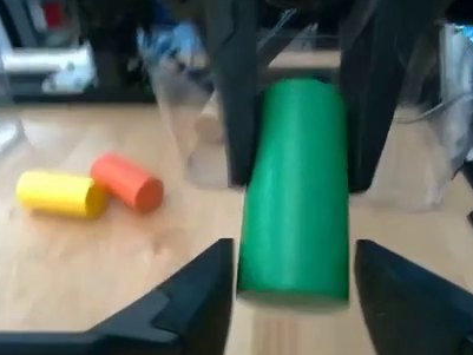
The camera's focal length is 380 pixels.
Input: which direction does the yellow cylinder @ (65,194) need to be dragged to reach the green cylinder @ (294,240), right or left?
Output: right
Input: For the orange cylinder @ (118,175), the stationary target, which direction must the green cylinder @ (294,240) be moved horizontally in the image?
Output: left
Input: is the yellow cylinder @ (65,194) narrow enough for a gripper opening of 20 millimetres?
Output: No
Input: i need to know: does the orange cylinder @ (118,175) go farther from the camera or closer to the camera when it's moved to the green cylinder @ (294,240)?
Output: closer
Input: Relative to the camera, is the green cylinder @ (294,240) closer or farther than the yellow cylinder @ (65,194)?
Output: closer
